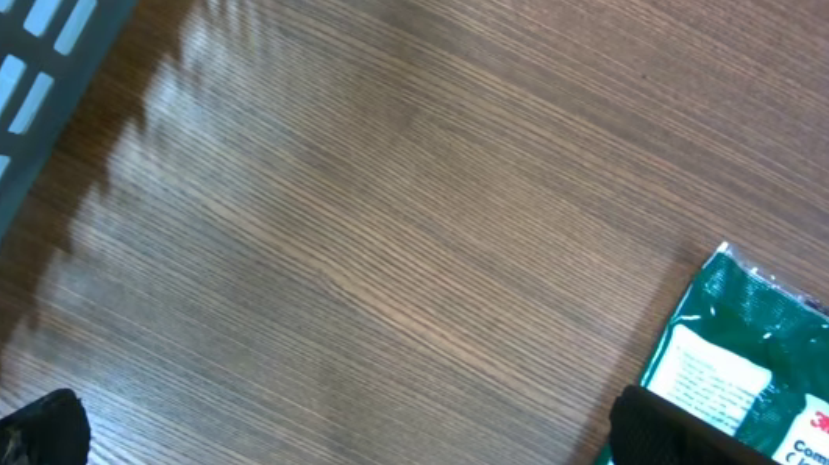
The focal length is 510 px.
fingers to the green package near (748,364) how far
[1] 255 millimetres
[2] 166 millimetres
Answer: [1] 255 millimetres
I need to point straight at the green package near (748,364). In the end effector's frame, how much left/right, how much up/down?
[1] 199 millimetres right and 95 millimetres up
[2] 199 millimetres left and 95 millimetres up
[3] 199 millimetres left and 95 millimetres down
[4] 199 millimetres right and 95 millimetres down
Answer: [4] 199 millimetres right and 95 millimetres down
